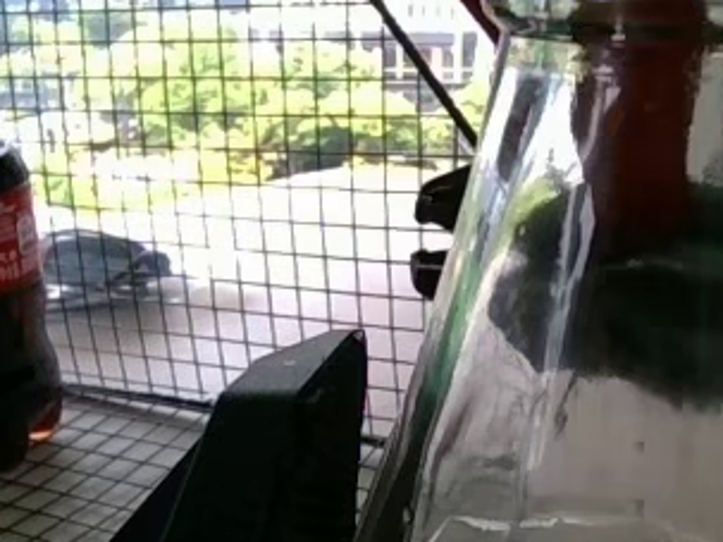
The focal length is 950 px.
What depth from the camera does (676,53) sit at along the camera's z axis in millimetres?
69

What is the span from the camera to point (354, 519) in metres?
0.087

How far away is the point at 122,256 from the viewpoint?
1.726 ft

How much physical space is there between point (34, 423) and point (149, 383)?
0.066 m

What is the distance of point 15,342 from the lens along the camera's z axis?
0.348 m

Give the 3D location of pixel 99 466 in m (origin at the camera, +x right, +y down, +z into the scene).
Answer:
(-0.095, 0.072, 0.360)

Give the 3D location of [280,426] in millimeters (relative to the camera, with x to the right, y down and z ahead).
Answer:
(-6, 13, 79)

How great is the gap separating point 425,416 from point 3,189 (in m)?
0.288

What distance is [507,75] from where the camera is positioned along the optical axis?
8.0 cm

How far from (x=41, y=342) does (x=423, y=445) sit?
311 mm

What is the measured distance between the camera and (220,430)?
0.079m

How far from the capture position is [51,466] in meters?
0.361

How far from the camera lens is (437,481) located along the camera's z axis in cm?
7.5

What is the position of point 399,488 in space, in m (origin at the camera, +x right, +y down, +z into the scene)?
(0.003, 0.018, 0.077)

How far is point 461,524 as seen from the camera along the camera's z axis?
0.073 meters
